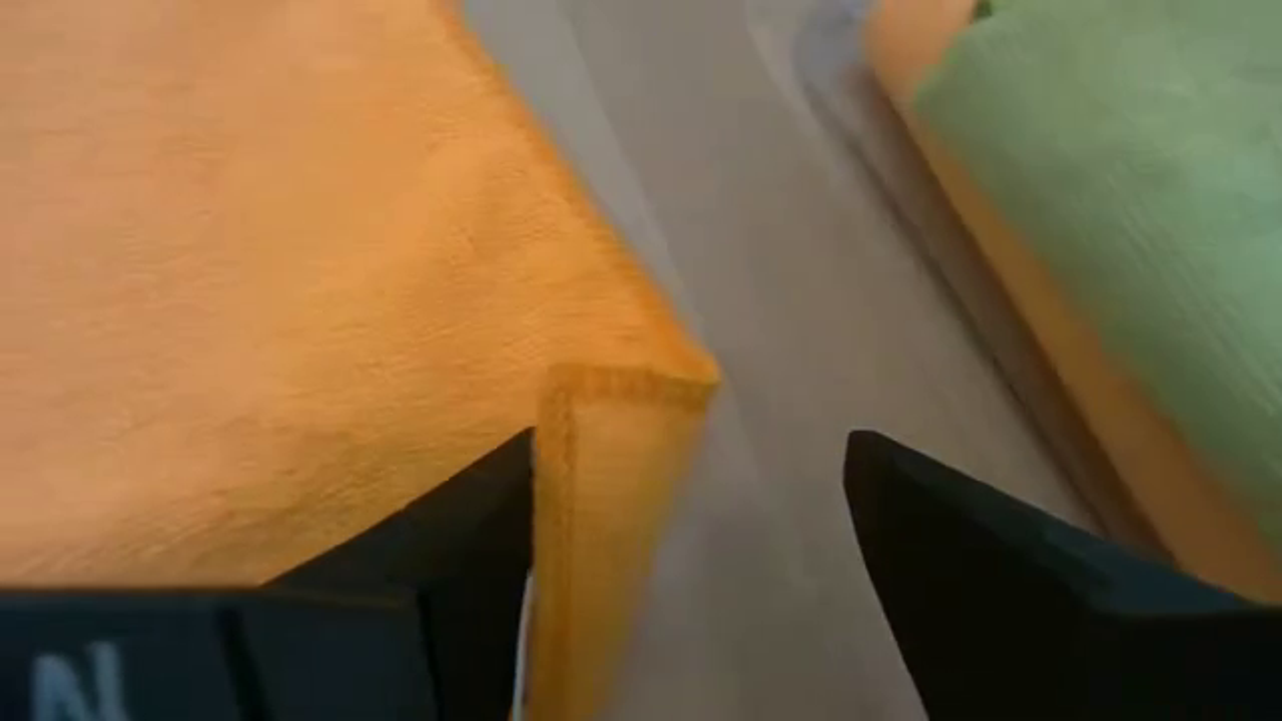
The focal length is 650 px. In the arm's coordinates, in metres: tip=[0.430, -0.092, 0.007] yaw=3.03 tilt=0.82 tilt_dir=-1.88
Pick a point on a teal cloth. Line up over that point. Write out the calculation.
Teal cloth: at (1102, 101)
Where the gripper would land: (683, 492)
Gap right in the picture ~ 0.067 m
Gap up in the picture ~ 0.065 m
Picture right, in the arm's axes = (cos(yaw), sin(yaw)) = (cos(3.03), sin(3.03)) = (-0.994, 0.111)
Picture up, in the arm's axes = (-sin(yaw), cos(yaw)) = (-0.111, -0.994)
Move = gap right * picture right + gap up * picture up = 0.067 * (-0.994, 0.111) + 0.065 * (-0.111, -0.994) = (-0.074, -0.057) m
Goal = tip + move = (0.430, -0.092) + (-0.074, -0.057) = (0.356, -0.149) m
Length of the move = sqrt((-0.074)**2 + (-0.057)**2) = 0.093 m
Already lined up (within 0.02 m)? 0.093 >= 0.02, so no
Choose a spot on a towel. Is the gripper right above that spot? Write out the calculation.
Towel: at (327, 289)
Where the gripper would land: (683, 492)
Gap right in the picture ~ -0.068 m
Gap up in the picture ~ 0.035 m
Picture right, in the arm's axes = (cos(yaw), sin(yaw)) = (cos(3.03), sin(3.03)) = (-0.994, 0.111)
Picture up, in the arm's axes = (-sin(yaw), cos(yaw)) = (-0.111, -0.994)
Move = gap right * picture right + gap up * picture up = -0.068 * (-0.994, 0.111) + 0.035 * (-0.111, -0.994) = (0.064, -0.042) m
Goal = tip + move = (0.430, -0.092) + (0.064, -0.042) = (0.494, -0.134) m
Length of the move = sqrt(0.064**2 + (-0.042)**2) = 0.077 m
Lined up (within 0.02 m)? 0.077 >= 0.02, so no
